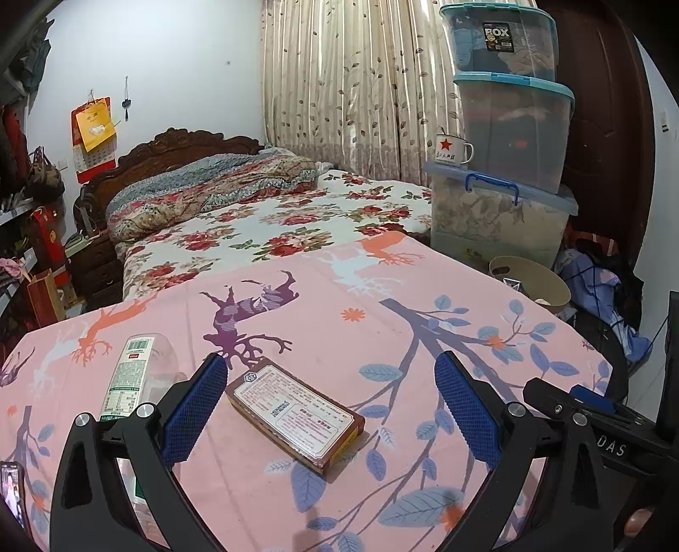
From the viewpoint of this photo, the flat brown printed box at (296,414) is 200 millimeters away.
The image puts the surface at (292,170) at a depth of 1516 millimeters.
Depth-wise, of the surface at (348,257) and the surface at (364,212), the nearer is the surface at (348,257).
For the surface at (414,443) versus the surface at (183,391), the deeper object is the surface at (414,443).
Relative to the camera, the surface at (244,207) sits at a depth of 1302 millimeters.
In the real scene, the flat brown printed box at (296,414) and the surface at (244,207) are separated by 1303 millimeters, point to point.
The depth of the surface at (534,309) is 339 millimeters.
The distance of the surface at (292,170) from the surface at (534,309) is about 1523 millimeters.
